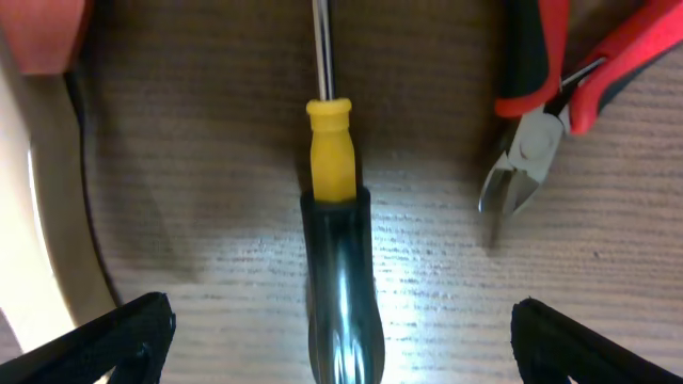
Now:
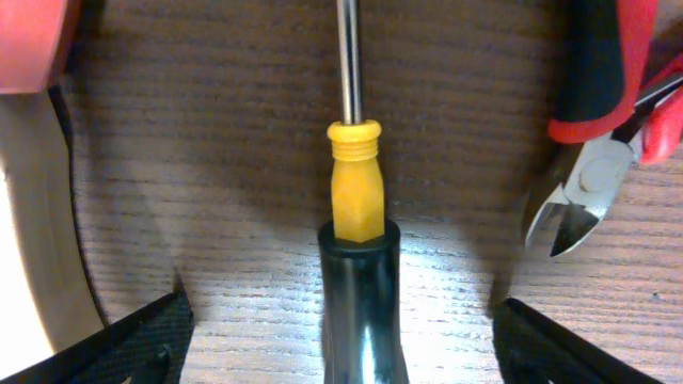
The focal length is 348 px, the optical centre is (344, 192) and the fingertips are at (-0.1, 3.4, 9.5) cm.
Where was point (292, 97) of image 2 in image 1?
[276, 80]
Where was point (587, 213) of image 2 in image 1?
[529, 179]
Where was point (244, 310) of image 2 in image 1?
[236, 273]
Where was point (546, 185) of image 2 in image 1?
[495, 154]
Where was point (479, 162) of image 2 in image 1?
[439, 136]
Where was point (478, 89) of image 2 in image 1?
[434, 72]
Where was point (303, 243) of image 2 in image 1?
[288, 211]
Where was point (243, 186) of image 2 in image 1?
[235, 159]
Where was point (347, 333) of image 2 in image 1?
[325, 286]
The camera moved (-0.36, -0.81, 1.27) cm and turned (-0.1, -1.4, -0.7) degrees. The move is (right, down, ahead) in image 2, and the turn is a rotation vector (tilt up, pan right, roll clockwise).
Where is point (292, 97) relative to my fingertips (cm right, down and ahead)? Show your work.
In image 1: (276, 80)
Lens distortion: small
With the camera's turn undone = (276, 80) rotated by (0.1, 1.4, 0.7) degrees = (286, 79)
Shift in y = 79 − 97 = -18 px
Pixels from centre = 79 − 192 = -113 px
Depth = (focal length × move down − pixels from centre × move ahead) ÷ shift = (348 × (-0.81) − (-113) × 1.27) ÷ (-18) = (-281.88 − (-143.51)) ÷ (-18) = -138.37 ÷ (-18) = 7.7 cm
Right of the camera = (x − centre x) × depth ÷ focal length = (292 − 344) × 7.7 ÷ 348 = -1.2 cm
Down from the camera = (y − centre y) × depth ÷ focal length = (97 − 192) × 7.7 ÷ 348 = -2.1 cm
From the fingertips = (right, down, depth) − fingertips = (-1.2, -2.1, 7.7) − (-0.1, 3.4, 9.5) = (-1.1, -5.5, -1.8) cm
Between the fingers? no
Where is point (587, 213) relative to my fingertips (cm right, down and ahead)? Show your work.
In image 1: (529, 179)
Lens distortion: small
With the camera's turn undone = (529, 179) rotated by (0.1, 1.4, 0.7) degrees = (540, 181)
Shift in x = 540 − 587 = -47 px
Pixels from centre = 540 − 344 = 196 px
Depth = (focal length × move right − pixels from centre × move ahead) ÷ shift = (348 × (-0.36) − 196 × 1.27) ÷ (-47) = (-125.28 − 248.92) ÷ (-47) = -374.2 ÷ (-47) = 8.0 cm
Right of the camera = (x − centre x) × depth ÷ focal length = (587 − 344) × 8.0 ÷ 348 = 5.6 cm
Down from the camera = (y − centre y) × depth ÷ focal length = (213 − 192) × 8.0 ÷ 348 = 0.5 cm
From the fingertips = (right, down, depth) − fingertips = (5.6, 0.5, 8.0) − (-0.1, 3.4, 9.5) = (5.7, -2.9, -1.5) cm
Between the fingers? no
